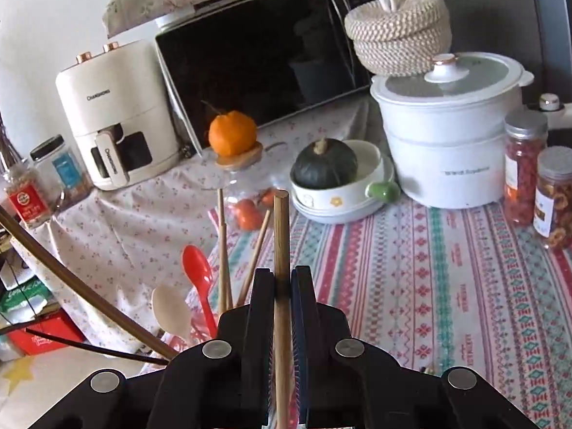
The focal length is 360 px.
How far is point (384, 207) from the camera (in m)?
0.565
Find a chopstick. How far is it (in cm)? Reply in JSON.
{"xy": [257, 251], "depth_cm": 56.2}
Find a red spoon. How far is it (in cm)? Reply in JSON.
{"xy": [195, 266], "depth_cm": 31.7}
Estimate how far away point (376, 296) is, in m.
0.417
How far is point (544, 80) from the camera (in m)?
0.529
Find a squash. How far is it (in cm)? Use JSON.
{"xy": [327, 163], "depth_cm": 54.7}
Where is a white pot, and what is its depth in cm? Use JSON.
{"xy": [443, 117], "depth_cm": 41.5}
